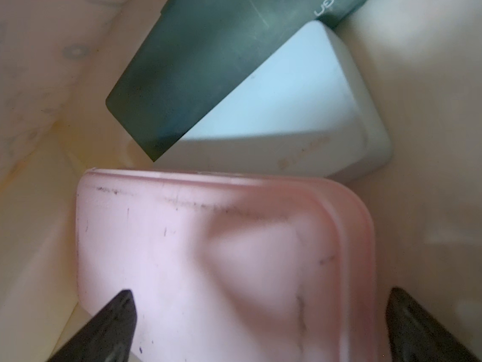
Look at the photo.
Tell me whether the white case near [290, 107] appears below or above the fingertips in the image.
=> above
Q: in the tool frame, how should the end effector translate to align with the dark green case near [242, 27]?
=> left 0.8 centimeters, then up 7.4 centimeters
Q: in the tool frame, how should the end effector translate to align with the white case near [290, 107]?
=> right 1.3 centimeters, then up 4.7 centimeters
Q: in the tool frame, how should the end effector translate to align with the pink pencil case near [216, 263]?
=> left 1.4 centimeters, then up 1.1 centimeters
